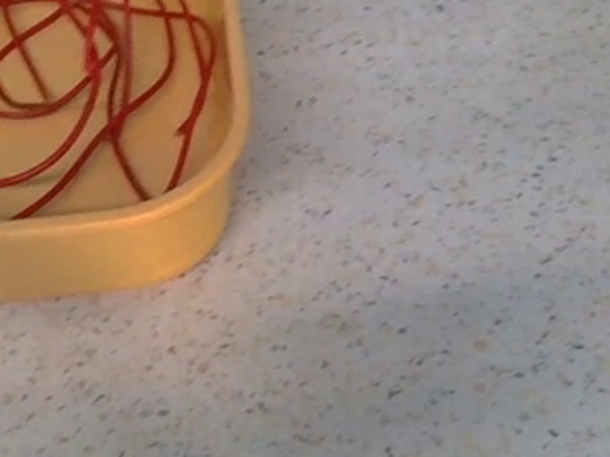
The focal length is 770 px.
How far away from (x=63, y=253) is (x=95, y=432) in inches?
2.57

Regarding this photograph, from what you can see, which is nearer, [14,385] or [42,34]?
[14,385]

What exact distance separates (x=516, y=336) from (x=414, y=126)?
110 mm

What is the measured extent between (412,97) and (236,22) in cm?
10.7

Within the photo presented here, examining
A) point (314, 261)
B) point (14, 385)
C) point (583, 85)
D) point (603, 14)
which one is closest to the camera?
point (14, 385)

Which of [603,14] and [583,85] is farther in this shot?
[603,14]

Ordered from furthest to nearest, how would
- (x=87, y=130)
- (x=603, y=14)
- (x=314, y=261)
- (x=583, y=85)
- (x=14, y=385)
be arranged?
1. (x=603, y=14)
2. (x=583, y=85)
3. (x=87, y=130)
4. (x=314, y=261)
5. (x=14, y=385)

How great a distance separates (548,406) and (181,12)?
24.6 centimetres

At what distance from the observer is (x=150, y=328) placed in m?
0.290

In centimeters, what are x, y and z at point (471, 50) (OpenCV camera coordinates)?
(8.2, -8.9, 38.5)

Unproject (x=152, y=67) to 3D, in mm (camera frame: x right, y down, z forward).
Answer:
(-74, -77, 365)

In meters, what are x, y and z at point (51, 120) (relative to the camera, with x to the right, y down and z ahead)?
(-0.116, -0.049, 0.345)

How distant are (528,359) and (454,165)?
94 mm

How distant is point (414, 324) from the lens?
0.968 feet

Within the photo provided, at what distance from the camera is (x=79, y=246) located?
247 millimetres

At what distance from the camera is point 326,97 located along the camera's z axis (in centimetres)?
36.3

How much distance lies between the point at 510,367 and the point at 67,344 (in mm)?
165

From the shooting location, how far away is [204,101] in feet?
1.156

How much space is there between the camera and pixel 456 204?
1.080 ft

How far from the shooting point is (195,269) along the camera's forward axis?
30.6 centimetres

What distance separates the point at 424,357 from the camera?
28.7 cm

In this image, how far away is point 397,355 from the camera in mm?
287
